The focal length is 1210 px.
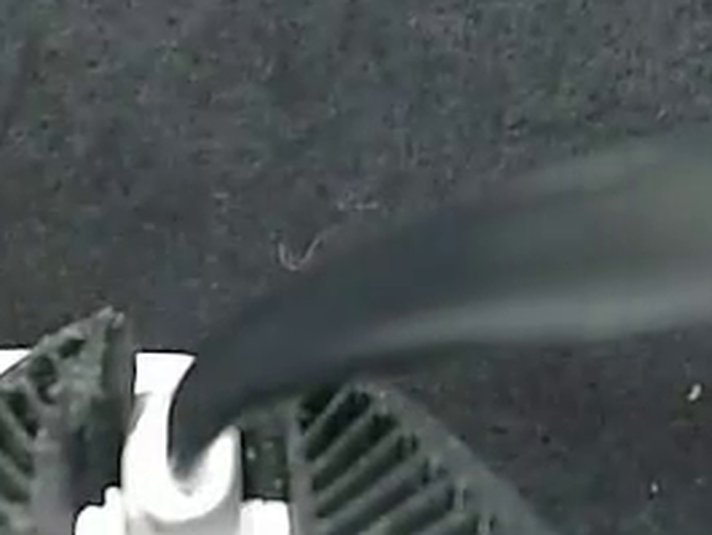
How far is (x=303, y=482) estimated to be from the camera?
107 millimetres

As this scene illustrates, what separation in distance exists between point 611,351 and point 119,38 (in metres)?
0.08

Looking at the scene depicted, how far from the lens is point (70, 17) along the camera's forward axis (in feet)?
0.56

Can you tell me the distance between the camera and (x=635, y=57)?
0.547 ft

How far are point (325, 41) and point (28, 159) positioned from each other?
0.04 metres

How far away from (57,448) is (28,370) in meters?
0.01

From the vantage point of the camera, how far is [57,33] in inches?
6.76

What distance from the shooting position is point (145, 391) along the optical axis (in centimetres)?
12.4

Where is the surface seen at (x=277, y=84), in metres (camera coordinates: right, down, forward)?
(-0.011, -0.026, 0.169)

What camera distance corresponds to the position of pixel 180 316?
0.541 feet

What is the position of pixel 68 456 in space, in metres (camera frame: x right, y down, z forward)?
(-0.026, 0.017, 0.108)

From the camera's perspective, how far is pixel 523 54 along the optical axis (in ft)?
0.55

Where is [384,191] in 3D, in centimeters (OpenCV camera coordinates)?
(0.4, -1.0, 16.6)

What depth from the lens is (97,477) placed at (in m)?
0.12

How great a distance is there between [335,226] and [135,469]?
59mm

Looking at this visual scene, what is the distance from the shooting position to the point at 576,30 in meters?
0.17

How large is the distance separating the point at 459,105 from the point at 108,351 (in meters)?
0.07
